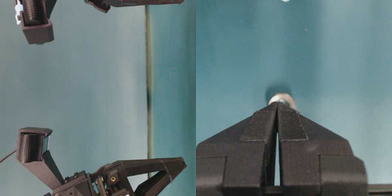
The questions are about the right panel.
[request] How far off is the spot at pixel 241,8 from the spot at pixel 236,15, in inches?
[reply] I'd say 0.3 inches.
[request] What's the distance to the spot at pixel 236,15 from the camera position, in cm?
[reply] That's 21.7 centimeters.
